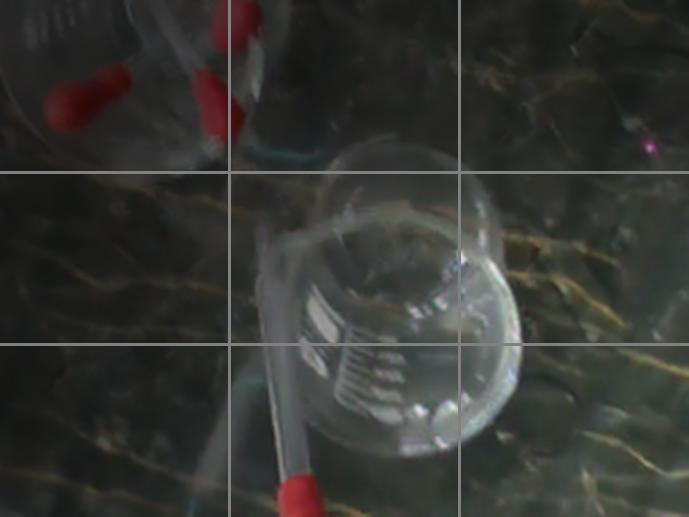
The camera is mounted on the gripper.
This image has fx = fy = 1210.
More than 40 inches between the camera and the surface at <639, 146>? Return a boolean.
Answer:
False
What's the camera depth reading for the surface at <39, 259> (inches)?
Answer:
Approx. 20.4 inches
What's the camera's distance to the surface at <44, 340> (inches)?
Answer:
Approx. 20.9 inches
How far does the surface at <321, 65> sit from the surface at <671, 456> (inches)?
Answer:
Approx. 8.8 inches
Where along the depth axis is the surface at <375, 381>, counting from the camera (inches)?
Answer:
Approx. 17.9 inches
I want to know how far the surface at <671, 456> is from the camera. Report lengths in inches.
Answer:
Approx. 20.6 inches
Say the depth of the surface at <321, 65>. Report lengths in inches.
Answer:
Approx. 18.8 inches
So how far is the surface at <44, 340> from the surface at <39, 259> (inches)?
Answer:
Approx. 1.5 inches
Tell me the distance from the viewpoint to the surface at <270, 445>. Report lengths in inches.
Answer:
Approx. 21.1 inches
